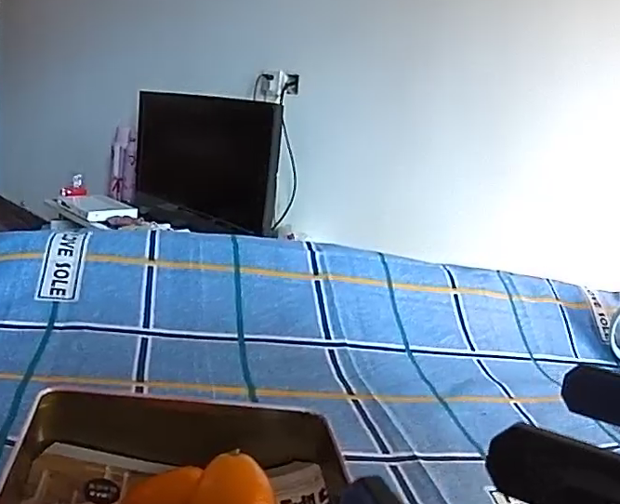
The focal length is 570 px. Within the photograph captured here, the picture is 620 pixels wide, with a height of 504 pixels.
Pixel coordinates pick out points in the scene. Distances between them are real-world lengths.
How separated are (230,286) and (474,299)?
10.42 inches

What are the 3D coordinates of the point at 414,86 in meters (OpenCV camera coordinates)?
(0.325, -0.476, 1.600)

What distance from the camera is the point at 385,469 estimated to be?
32.7 cm

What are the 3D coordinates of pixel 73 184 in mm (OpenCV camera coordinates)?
(-1063, -327, 2438)

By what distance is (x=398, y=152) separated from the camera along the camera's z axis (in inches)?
65.66

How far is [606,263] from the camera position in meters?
1.283

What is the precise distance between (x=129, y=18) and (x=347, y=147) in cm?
142.6

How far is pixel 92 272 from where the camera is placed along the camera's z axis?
464 millimetres

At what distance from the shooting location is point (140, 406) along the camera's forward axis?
0.268 metres

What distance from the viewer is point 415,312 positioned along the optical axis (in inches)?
21.63

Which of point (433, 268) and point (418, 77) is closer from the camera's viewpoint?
point (433, 268)

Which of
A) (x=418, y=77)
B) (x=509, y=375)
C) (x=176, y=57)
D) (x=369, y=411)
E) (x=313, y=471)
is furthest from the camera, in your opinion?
(x=176, y=57)

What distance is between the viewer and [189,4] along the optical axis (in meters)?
2.213

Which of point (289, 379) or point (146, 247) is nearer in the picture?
point (289, 379)

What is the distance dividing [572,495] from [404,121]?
159.8 cm

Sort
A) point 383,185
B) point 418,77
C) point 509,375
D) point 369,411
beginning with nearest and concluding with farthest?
1. point 369,411
2. point 509,375
3. point 418,77
4. point 383,185

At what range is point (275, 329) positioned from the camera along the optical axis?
0.481 m

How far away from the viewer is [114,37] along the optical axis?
2604mm

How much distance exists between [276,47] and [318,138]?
0.372 metres

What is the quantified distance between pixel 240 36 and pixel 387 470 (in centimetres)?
196.8

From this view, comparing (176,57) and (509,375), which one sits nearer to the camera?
(509,375)

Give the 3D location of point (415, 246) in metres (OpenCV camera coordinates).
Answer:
(0.311, -0.020, 1.655)

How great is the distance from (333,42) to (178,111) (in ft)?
2.135
